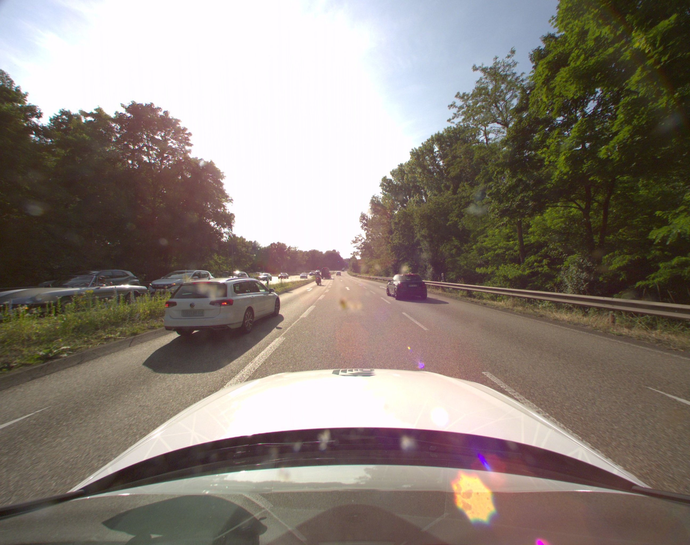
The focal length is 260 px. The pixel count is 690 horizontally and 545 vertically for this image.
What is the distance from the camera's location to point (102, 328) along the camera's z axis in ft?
20.3

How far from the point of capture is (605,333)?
612 centimetres

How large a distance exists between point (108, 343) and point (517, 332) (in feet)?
30.5

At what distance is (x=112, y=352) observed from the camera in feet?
17.5

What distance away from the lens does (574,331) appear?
20.5 ft

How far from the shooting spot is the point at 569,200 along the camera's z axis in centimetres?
1112

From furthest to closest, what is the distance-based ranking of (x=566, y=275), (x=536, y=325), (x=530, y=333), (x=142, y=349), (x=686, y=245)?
(x=686, y=245) → (x=566, y=275) → (x=536, y=325) → (x=530, y=333) → (x=142, y=349)

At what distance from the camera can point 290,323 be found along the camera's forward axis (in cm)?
788

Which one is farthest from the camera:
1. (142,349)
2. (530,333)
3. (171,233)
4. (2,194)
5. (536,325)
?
(171,233)

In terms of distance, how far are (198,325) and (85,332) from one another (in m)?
2.84

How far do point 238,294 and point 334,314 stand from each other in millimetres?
3924

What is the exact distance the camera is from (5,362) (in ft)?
13.6

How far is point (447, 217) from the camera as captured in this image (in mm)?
24481

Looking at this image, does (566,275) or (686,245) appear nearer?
(566,275)

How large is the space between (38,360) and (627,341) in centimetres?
1109

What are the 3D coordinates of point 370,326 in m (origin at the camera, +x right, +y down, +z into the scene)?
(0.57, 1.54, 7.28)

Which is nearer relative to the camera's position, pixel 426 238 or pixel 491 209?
pixel 491 209

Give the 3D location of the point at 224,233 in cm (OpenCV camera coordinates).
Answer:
(-2124, -624, 4371)

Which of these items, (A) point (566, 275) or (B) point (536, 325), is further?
(A) point (566, 275)

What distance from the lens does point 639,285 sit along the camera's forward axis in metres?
15.0

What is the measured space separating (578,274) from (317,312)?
10.6 meters

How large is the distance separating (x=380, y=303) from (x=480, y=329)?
634 cm

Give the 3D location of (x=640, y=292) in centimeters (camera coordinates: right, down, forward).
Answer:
(1849, 133, 1643)
